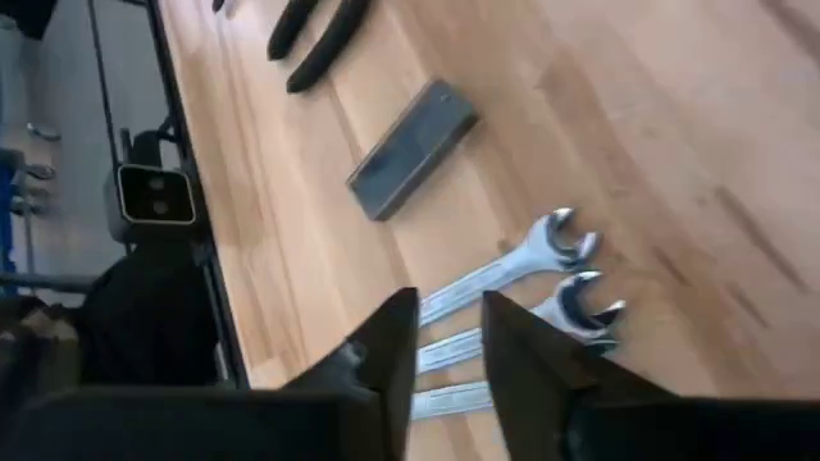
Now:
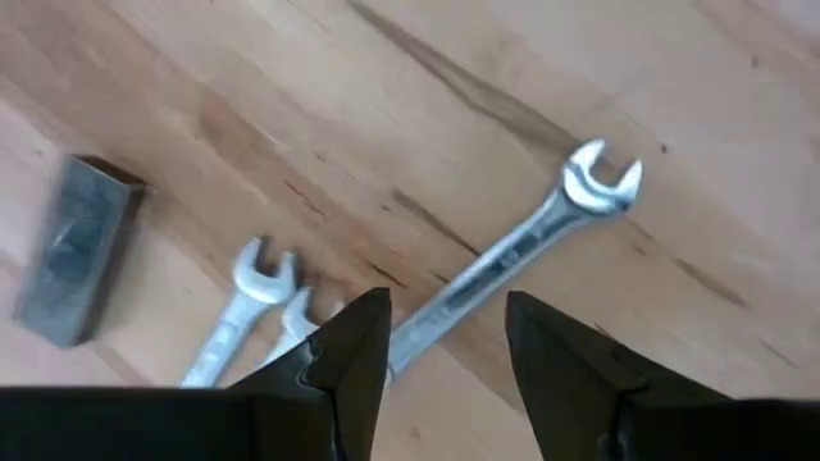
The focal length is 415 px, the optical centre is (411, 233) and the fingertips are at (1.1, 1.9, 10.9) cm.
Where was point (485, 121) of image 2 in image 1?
out of view
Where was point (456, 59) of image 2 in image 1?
out of view
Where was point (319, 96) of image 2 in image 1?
[677, 74]
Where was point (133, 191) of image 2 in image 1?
[467, 119]
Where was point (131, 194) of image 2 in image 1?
[464, 120]
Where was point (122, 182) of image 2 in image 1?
[460, 109]
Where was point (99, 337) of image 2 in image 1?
[389, 223]
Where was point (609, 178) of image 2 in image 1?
out of view
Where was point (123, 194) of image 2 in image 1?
[457, 118]
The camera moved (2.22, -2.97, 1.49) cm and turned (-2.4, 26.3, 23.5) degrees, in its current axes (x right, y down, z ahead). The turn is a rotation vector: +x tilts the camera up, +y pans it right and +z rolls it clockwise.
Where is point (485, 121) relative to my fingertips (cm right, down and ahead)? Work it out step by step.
Match in image 1: out of view, so can't triangulate
Depth by eye ~ 12.7 cm
Right of the camera = (x - centre x) * depth / focal length = (485 - 411) * 12.7 / 415 = 2.3 cm
Down from the camera = (y - centre y) * depth / focal length = (121 - 233) * 12.7 / 415 = -3.4 cm
Offset = (right, down, depth) - fingertips = (2.3, -3.4, 12.7) - (1.1, 1.9, 10.9) = (1.2, -5.3, 1.8) cm
Between the fingers? no
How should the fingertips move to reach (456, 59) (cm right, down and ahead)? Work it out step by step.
Match in image 1: out of view, so can't triangulate
Depth by eye ~ 12.6 cm
Right of the camera = (x - centre x) * depth / focal length = (456 - 411) * 12.6 / 415 = 1.4 cm
Down from the camera = (y - centre y) * depth / focal length = (59 - 233) * 12.6 / 415 = -5.3 cm
Offset = (right, down, depth) - fingertips = (1.4, -5.3, 12.6) - (1.1, 1.9, 10.9) = (0.3, -7.2, 1.7) cm
Between the fingers? no
